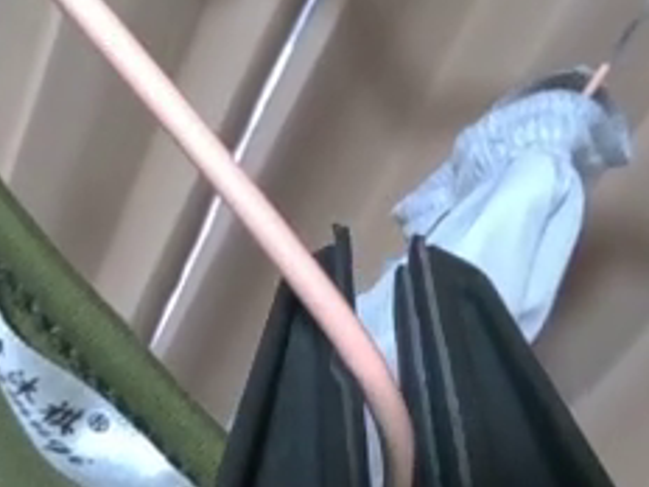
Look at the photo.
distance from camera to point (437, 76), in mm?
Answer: I'd say 730 mm.
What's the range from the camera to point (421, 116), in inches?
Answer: Point (421, 116) sits about 29.5 in away.
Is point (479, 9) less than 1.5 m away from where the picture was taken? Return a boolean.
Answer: true
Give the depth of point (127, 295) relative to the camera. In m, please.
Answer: I'd say 0.985 m.
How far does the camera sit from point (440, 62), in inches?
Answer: Somewhere near 28.5 in.
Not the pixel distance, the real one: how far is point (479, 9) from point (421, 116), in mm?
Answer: Estimated: 97 mm.
